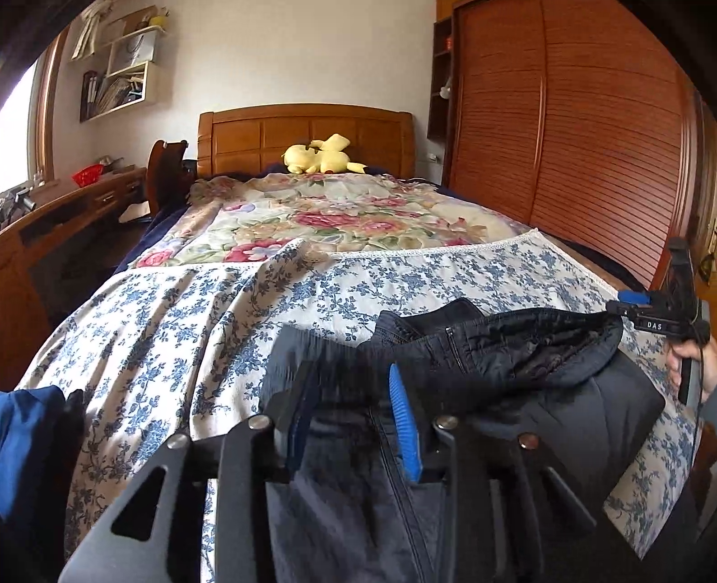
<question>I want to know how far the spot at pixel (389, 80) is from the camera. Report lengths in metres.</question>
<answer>1.55 metres from the camera.</answer>
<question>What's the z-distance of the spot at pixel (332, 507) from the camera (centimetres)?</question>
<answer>15 centimetres, roughly.</answer>
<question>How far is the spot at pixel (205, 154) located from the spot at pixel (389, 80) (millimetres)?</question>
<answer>roughly 1345 millimetres</answer>
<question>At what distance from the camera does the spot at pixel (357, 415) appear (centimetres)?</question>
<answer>I'd say 24 centimetres.</answer>
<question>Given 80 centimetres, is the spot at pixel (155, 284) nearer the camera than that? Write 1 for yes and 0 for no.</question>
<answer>1</answer>
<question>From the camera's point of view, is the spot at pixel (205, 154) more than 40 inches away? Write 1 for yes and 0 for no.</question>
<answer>1</answer>
